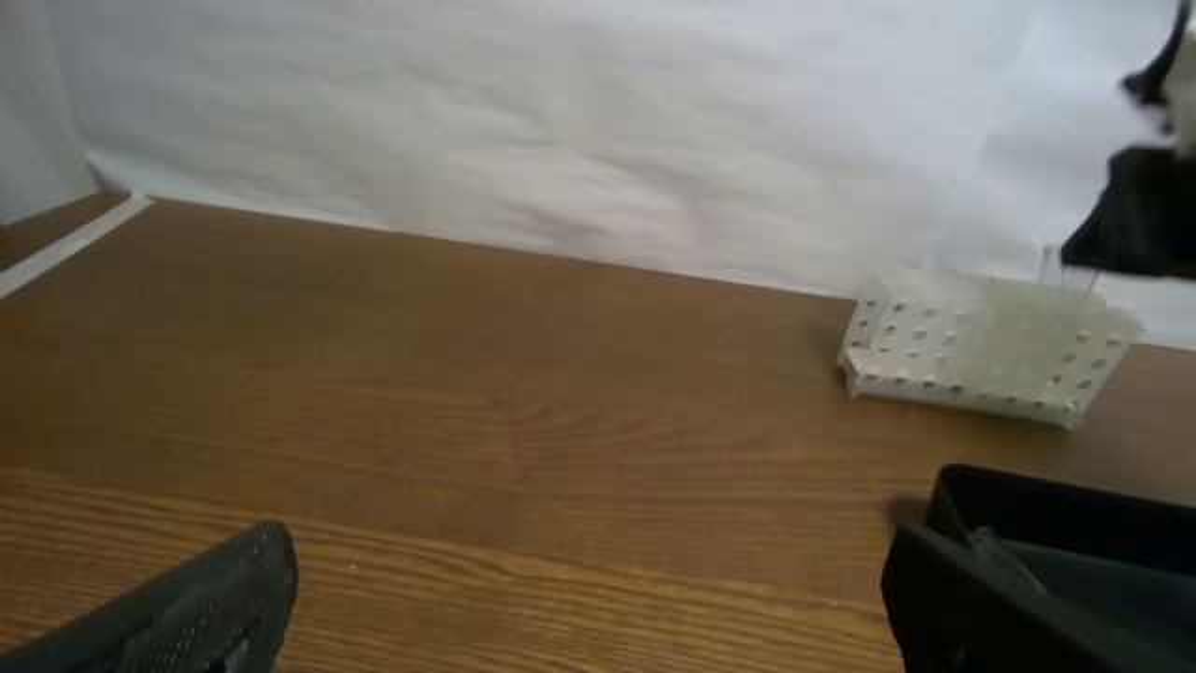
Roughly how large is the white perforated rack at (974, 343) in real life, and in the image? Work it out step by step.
Actual size ≈ 19.0 cm
Edges: (850, 323), (1114, 365)
Size in the image = √((1114 - 850)² + (365 - 323)²) = 267 px
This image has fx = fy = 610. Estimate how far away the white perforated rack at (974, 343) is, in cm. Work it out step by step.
Distance = focal length × actual size / size in the image = 610 × 19.0 / 267 = 43.4 cm
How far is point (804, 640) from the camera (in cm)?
28.3
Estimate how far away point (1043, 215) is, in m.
0.574
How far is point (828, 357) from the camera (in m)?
0.520
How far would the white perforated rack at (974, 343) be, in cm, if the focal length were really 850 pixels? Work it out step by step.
Distance = focal length × actual size / size in the image = 850 × 19.0 / 267 = 60.5 cm
